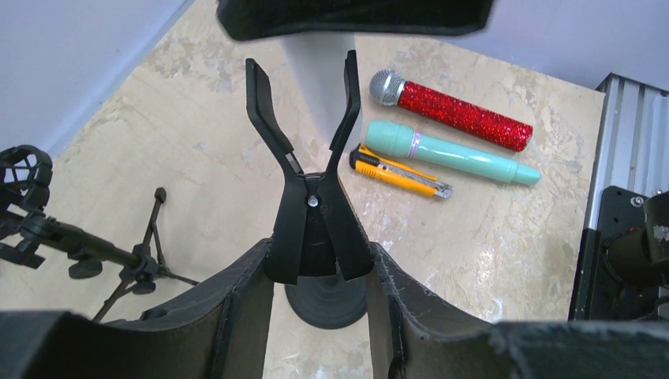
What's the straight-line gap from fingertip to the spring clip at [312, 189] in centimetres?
about 3.7 centimeters

